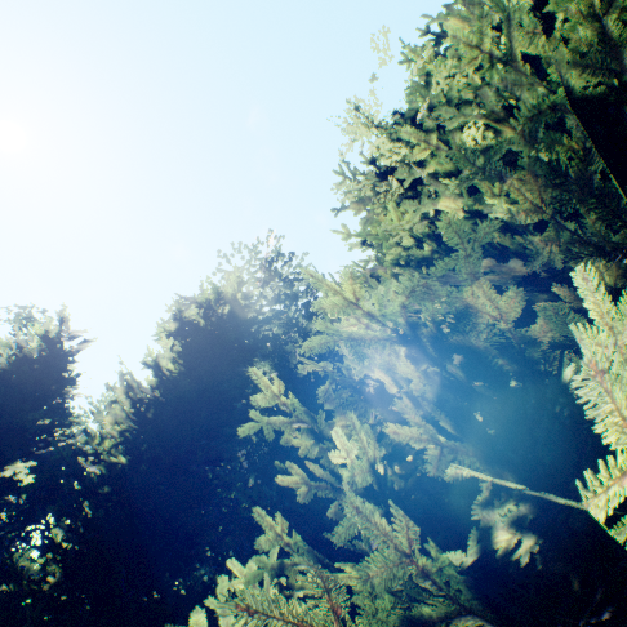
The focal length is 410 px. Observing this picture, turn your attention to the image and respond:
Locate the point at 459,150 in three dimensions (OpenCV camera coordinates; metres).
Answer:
(1.72, -1.91, 4.93)

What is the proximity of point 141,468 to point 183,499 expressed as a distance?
1.30 meters

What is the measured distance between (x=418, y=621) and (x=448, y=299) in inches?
116

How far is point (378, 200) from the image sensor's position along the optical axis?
11726 millimetres

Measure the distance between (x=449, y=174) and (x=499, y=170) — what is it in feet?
11.7

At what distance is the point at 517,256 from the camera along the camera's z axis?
6826mm

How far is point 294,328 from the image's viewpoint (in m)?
26.1

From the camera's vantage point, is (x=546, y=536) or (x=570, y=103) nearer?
(x=546, y=536)

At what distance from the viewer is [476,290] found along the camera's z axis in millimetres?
4351

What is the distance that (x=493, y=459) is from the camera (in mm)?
3914

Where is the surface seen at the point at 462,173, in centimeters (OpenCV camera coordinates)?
(284, -266, 798)

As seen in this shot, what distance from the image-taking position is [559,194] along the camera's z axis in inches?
177

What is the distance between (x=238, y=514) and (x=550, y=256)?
24.4ft

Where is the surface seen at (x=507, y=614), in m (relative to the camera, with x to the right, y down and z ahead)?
(1.52, 2.36, 3.13)

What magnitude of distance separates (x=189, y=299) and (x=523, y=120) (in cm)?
1438

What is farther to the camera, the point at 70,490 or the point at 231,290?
the point at 231,290

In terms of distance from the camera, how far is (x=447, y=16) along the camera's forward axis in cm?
1439

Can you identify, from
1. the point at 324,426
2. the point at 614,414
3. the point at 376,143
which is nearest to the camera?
the point at 614,414

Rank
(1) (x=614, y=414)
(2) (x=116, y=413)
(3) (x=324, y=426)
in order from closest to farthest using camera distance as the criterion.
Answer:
(1) (x=614, y=414), (3) (x=324, y=426), (2) (x=116, y=413)

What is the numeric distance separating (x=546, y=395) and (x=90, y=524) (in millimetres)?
10876

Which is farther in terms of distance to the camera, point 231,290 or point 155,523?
point 231,290

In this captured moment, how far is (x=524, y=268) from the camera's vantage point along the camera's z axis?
6174mm

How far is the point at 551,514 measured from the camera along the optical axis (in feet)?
11.6
